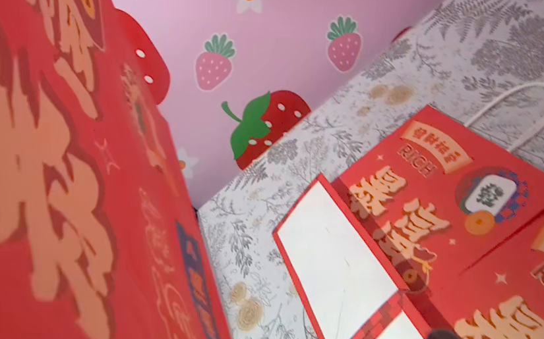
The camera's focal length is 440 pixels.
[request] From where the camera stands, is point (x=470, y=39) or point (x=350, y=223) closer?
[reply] point (x=350, y=223)
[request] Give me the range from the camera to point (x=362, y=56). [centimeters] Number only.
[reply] 82.2
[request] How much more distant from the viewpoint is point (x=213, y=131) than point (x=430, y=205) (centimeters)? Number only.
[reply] 27.7
